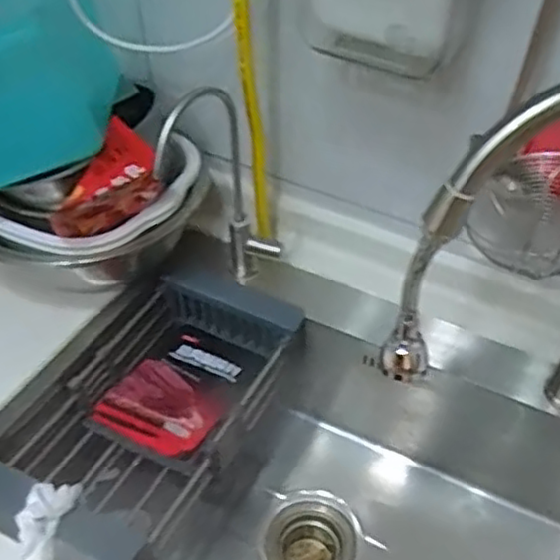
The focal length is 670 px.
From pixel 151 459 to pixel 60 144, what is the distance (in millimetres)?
383

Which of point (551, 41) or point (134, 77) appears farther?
point (134, 77)

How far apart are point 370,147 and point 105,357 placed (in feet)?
1.398

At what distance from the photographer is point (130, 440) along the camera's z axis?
770mm

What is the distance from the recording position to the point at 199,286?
2.765 ft

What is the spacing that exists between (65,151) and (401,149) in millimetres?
416

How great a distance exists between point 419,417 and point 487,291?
0.707ft

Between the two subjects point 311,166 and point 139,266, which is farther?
point 311,166

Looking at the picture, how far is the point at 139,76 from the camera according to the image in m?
0.837

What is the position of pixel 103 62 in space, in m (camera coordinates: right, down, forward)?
(-0.176, -0.217, 0.719)

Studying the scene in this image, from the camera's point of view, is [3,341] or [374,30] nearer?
[374,30]

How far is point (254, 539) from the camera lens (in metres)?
0.826

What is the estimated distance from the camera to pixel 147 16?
83.5cm

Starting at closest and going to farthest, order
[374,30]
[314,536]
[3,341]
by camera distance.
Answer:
[374,30] → [3,341] → [314,536]

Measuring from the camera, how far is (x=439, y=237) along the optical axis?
1.620 ft

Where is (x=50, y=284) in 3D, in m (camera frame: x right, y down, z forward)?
(-0.254, 0.008, 0.771)

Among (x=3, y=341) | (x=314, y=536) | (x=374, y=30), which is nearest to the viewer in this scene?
(x=374, y=30)

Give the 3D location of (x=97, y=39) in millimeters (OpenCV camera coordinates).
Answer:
(-172, -227, 683)

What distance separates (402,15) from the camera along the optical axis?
583 millimetres

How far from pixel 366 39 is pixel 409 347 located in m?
0.272

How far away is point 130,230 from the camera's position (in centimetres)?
76.1

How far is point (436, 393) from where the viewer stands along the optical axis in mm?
898

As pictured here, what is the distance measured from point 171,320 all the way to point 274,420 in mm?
190
